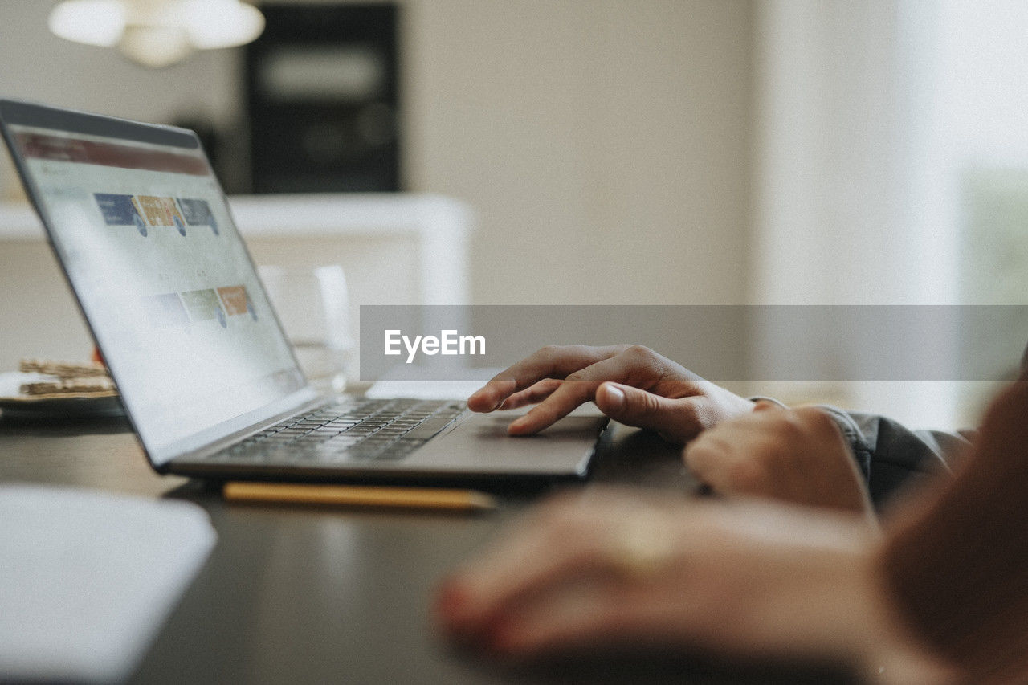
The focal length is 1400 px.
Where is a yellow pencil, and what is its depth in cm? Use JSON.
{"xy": [362, 495], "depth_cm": 79.5}
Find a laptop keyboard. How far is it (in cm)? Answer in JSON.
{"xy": [349, 432], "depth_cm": 94.4}
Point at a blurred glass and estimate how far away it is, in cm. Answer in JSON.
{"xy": [315, 320], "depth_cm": 120.7}
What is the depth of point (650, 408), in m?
0.936
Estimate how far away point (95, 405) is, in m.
1.129
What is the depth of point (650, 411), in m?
0.937
